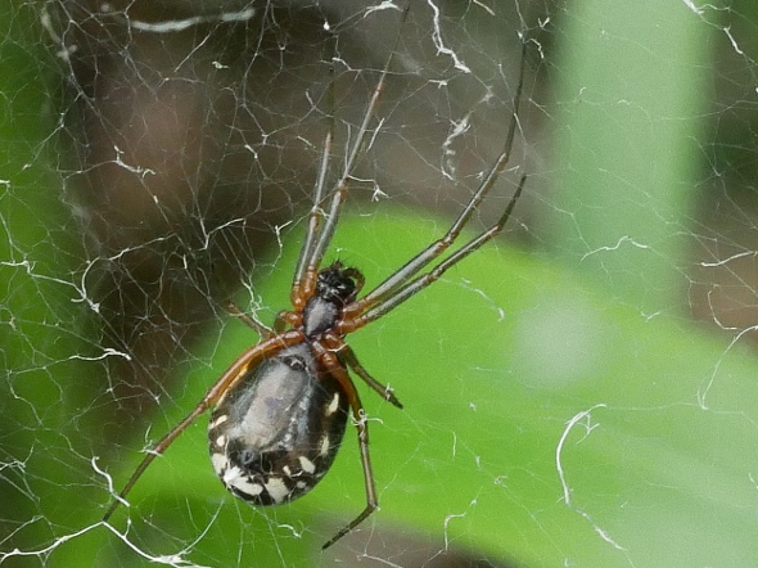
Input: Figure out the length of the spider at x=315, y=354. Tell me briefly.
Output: The estimate for the length of the spider at x=315, y=354 is 0.6 in.
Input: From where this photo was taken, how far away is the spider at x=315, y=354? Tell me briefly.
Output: The depth of the spider at x=315, y=354 is 1.2 in.
